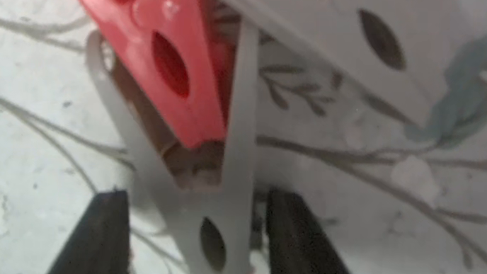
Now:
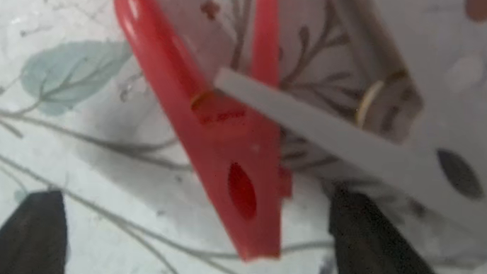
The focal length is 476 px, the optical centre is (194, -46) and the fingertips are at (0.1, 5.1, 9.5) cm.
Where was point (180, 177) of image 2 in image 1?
[88, 63]
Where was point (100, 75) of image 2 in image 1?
out of view
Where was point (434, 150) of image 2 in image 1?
[357, 10]
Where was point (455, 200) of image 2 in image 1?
[376, 67]
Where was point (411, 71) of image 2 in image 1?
out of view
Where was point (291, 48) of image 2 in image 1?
out of view
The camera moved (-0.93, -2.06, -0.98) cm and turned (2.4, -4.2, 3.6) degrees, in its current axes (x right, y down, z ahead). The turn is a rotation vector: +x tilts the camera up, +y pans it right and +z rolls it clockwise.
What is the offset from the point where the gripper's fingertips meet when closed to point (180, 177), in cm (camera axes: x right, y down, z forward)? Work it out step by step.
Match in image 1: (88, 63)
Lens distortion: small, but non-square pixels can throw off triangulation
Depth ≈ 10.5 cm
Right of the camera ≈ -0.3 cm
Down from the camera ≈ 4.6 cm
From the fingertips = (right, down, depth) - fingertips = (-0.3, 4.6, 10.5) - (0.1, 5.1, 9.5) = (-0.4, -0.5, 1.0) cm
Would closing now pinch that exact spot? maybe
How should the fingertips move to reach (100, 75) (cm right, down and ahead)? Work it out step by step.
Match in image 1: out of view, so can't triangulate
Depth ≈ 10.3 cm
Right of the camera ≈ -2.0 cm
Down from the camera ≈ 2.4 cm
From the fingertips = (right, down, depth) - fingertips = (-2.0, 2.4, 10.3) - (0.1, 5.1, 9.5) = (-2.1, -2.7, 0.8) cm
Would closing now pinch that exact spot? no
